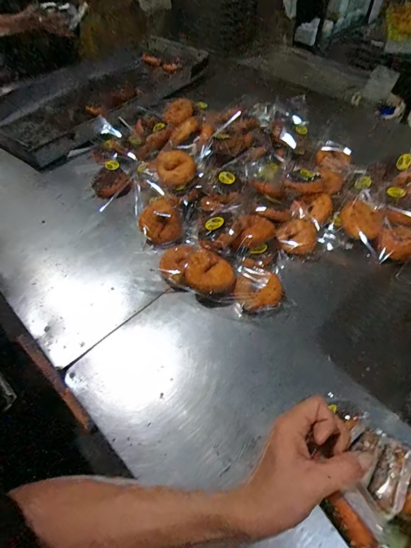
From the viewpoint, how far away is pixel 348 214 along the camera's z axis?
705mm

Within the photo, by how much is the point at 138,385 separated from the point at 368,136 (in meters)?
2.084

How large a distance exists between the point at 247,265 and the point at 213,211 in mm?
166

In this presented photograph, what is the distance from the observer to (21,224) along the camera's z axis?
2.743 ft

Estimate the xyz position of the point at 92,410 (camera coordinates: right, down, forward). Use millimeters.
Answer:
(-192, 233, 542)

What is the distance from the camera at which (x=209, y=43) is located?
1019 millimetres

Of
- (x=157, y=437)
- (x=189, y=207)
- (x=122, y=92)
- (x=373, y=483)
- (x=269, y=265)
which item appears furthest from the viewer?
(x=122, y=92)

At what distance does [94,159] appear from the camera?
0.979m

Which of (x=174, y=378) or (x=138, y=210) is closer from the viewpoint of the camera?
(x=174, y=378)

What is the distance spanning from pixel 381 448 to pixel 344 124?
78.96 inches

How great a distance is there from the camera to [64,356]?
604mm

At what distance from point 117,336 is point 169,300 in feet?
0.404

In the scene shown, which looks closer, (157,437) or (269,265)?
(157,437)

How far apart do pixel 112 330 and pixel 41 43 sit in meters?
0.996

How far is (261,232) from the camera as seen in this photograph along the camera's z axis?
2.283 ft

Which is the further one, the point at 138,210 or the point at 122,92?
the point at 122,92

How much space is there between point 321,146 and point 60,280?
79.9 cm

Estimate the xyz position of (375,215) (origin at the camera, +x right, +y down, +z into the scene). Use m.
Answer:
(0.379, -0.130, 0.710)

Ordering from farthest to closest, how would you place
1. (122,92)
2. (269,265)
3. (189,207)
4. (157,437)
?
(122,92), (189,207), (269,265), (157,437)

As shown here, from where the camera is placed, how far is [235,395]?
21.20 inches

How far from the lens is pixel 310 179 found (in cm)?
77.3

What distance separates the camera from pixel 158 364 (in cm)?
58.0

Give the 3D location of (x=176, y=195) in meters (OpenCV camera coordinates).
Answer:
(-0.069, -0.182, 0.744)
